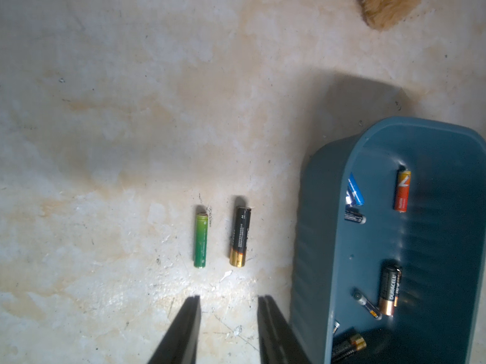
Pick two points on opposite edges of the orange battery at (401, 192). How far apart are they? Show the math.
True span ≈ 4.4 cm
Edge pixels: (399, 211), (405, 169)
Span in the image = √((405 - 399)² + (211 - 169)²) = 42 px
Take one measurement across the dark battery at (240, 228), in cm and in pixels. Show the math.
True span ≈ 4.9 cm
Edge pixels: (236, 266), (243, 207)
Span in the image = √((243 - 236)² + (266 - 207)²) = 59 px
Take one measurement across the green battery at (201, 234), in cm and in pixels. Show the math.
True span ≈ 4.4 cm
Edge pixels: (200, 267), (202, 212)
Span in the image = √((202 - 200)² + (267 - 212)²) = 55 px
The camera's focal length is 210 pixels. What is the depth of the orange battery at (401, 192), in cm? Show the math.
Depth = focal length · true span / span in the image = 210 · 4.4 / 42 = 22.0 cm
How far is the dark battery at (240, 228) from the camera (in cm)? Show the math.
Depth = focal length · true span / span in the image = 210 · 4.9 / 59 = 17.4 cm
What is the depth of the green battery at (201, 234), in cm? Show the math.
Depth = focal length · true span / span in the image = 210 · 4.4 / 55 = 16.8 cm
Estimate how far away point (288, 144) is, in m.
0.198
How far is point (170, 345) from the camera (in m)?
0.066
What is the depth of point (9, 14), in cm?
13.8
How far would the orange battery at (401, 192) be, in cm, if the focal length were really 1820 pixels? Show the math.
Depth = focal length · true span / span in the image = 1820 · 4.4 / 42 = 190.7 cm
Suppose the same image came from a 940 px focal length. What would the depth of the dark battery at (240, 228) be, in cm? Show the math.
Depth = focal length · true span / span in the image = 940 · 4.9 / 59 = 78.1 cm
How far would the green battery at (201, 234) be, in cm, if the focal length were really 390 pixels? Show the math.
Depth = focal length · true span / span in the image = 390 · 4.4 / 55 = 31.2 cm
